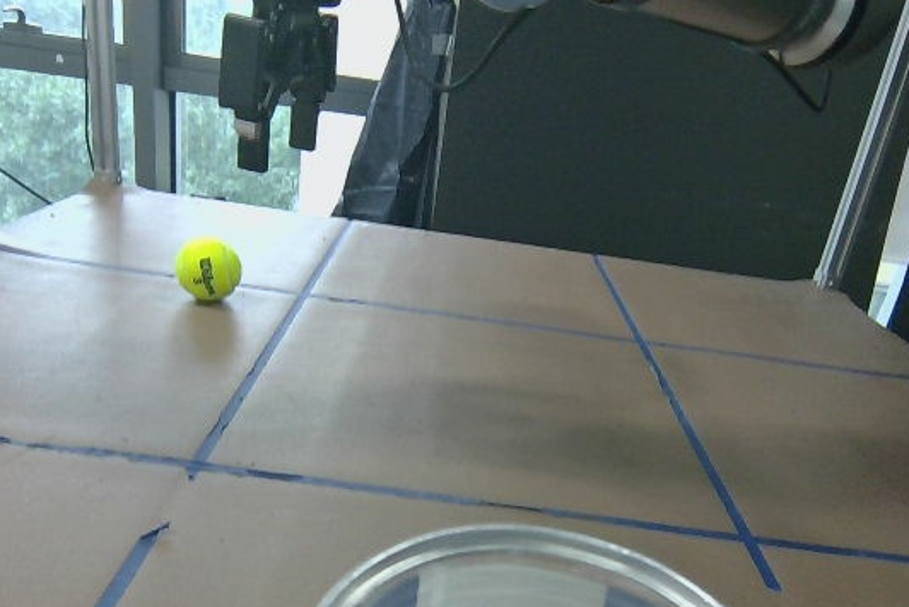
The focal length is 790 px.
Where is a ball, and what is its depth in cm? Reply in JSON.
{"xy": [207, 265], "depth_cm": 82.6}
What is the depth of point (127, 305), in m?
0.818
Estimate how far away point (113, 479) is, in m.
0.530
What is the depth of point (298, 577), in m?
0.466
